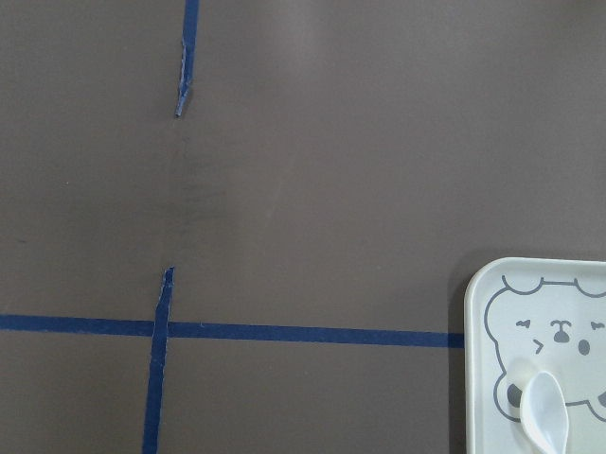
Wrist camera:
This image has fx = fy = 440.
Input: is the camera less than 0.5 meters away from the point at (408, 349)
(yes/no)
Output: Yes
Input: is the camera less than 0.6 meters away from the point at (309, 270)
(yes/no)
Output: Yes
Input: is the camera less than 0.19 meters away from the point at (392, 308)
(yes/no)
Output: No
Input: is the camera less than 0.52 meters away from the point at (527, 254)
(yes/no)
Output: Yes
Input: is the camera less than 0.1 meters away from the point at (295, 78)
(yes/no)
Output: No
